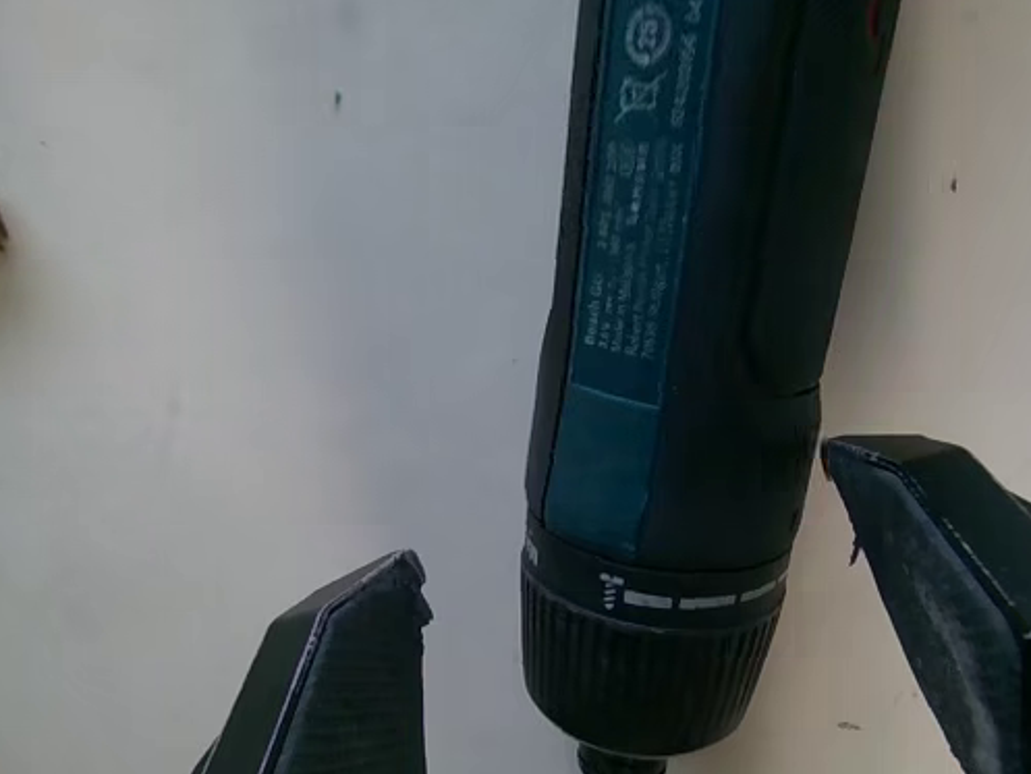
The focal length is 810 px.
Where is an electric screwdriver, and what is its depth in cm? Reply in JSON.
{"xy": [725, 108], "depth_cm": 8.8}
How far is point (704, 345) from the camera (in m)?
0.10
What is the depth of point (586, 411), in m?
0.11
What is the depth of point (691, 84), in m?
0.09
